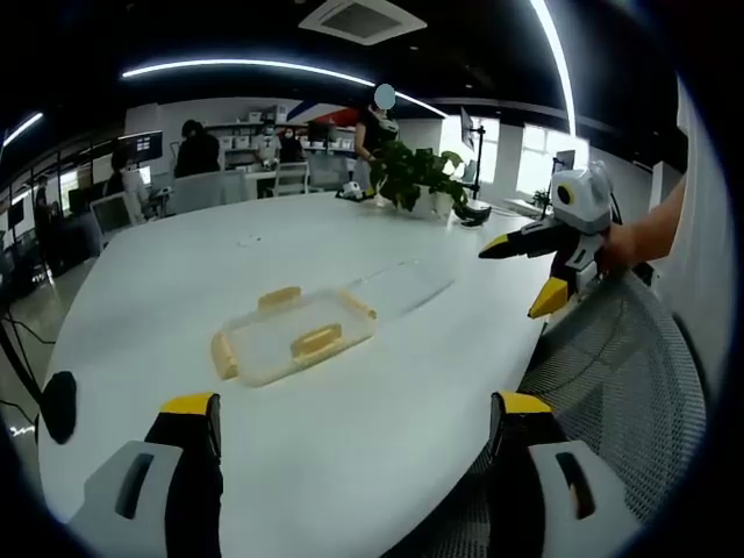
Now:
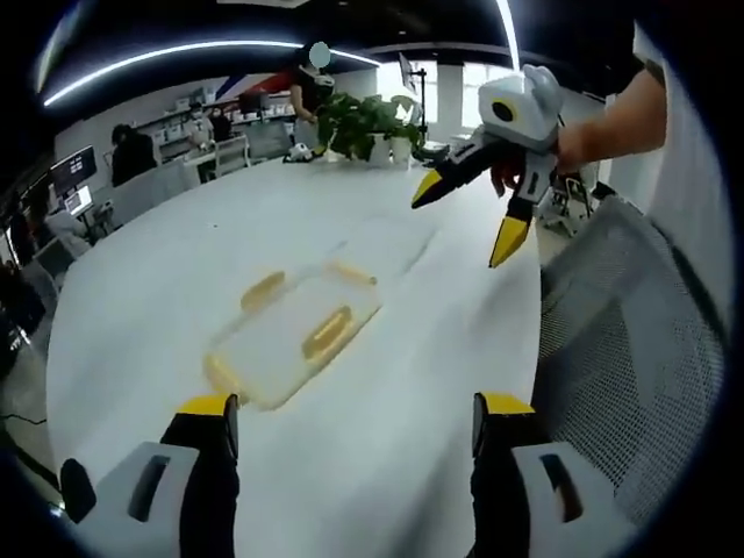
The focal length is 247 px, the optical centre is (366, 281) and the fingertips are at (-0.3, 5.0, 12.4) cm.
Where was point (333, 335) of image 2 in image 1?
[321, 344]
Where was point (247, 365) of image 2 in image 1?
[244, 351]
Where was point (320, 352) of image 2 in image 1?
[306, 354]
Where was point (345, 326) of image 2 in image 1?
[335, 340]
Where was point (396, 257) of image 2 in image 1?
[404, 299]
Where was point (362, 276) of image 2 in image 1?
[364, 308]
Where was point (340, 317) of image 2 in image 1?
[329, 331]
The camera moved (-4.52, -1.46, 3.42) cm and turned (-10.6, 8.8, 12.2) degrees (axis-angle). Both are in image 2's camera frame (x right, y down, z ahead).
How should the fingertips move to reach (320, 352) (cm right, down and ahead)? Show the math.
In image 1: (306, 354)
Lens distortion: small
Without the rotation = (306, 354) rotated by (10.6, -8.8, -12.2) degrees = (280, 324)
Parallax in x = 280 - 320 = -40 px
Pixels from centre = 280 - 366 = -86 px
Depth = (focal length × move right - pixels from centre × move ahead) / parallax = (247 × (-4.52) - (-86) × 3.42) / (-40) = (-1116.44 - (-294.12)) / (-40) = -822.32 / (-40) = 20.6 cm
Right of the camera ≈ -4.0 cm
Down from the camera ≈ 6.2 cm
From the fingertips = (right, down, depth) - fingertips = (-4.0, 6.2, 20.6) - (-0.3, 5.0, 12.4) = (-3.7, 1.2, 8.2) cm
Is that point where the fingertips would close? no
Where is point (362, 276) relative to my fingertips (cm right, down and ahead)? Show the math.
In image 1: (364, 308)
Lens distortion: small
Without the rotation = (364, 308) rotated by (10.6, -8.8, -12.2) degrees = (327, 266)
Parallax in x = 327 - 362 = -35 px
Pixels from centre = 327 - 366 = -39 px
Depth = (focal length × move right - pixels from centre × move ahead) / parallax = (247 × (-4.52) - (-39) × 3.42) / (-35) = (-1116.44 - (-133.38)) / (-35) = -983.06 / (-35) = 28.1 cm
Right of the camera = (x - centre x) × depth / focal length = (362 - 366) × 28.1 / 247 = -0.5 cm
Down from the camera = (y - centre y) × depth / focal length = (276 - 281) × 28.1 / 247 = -0.6 cm
From the fingertips = (right, down, depth) - fingertips = (-0.5, -0.6, 28.1) - (-0.3, 5.0, 12.4) = (-0.2, -5.6, 15.7) cm
Is that point where the fingertips would close? no
